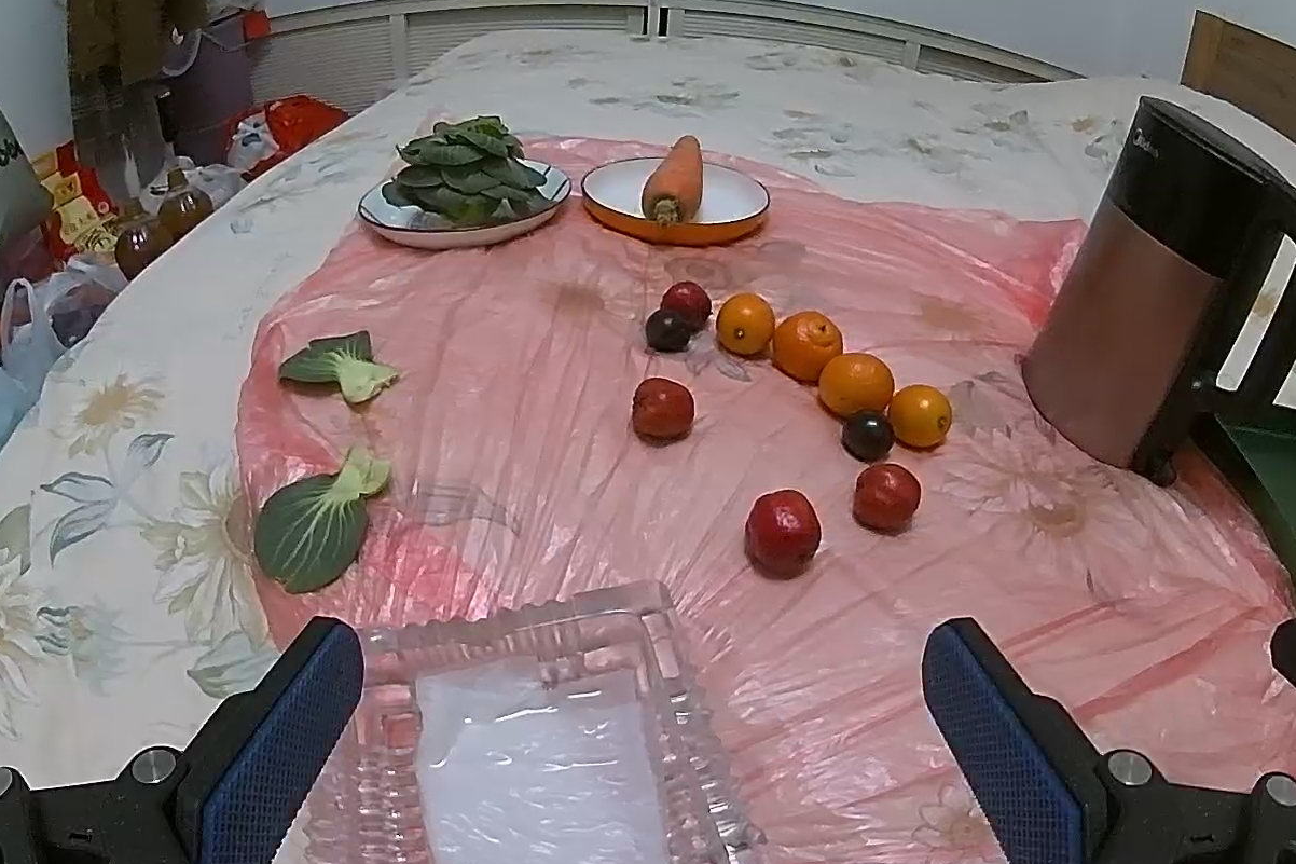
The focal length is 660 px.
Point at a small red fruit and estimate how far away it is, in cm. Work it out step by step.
Position in the image: (781, 538)
Opposite edges: (782, 491), (782, 577)
Apparent span = 577 - 491 = 86 px
True span ~ 3.8 cm
Depth = focal length * true span / apparent span = 660 * 3.8 / 86 = 29.2 cm
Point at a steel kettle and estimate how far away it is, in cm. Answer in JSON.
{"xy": [1146, 358], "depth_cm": 33.6}
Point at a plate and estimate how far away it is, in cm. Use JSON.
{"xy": [732, 202], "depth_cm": 58.9}
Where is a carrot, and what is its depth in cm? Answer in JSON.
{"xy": [673, 192], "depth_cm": 51.3}
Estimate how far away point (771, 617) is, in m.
0.27
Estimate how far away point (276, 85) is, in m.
1.81
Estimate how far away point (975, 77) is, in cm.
175.0
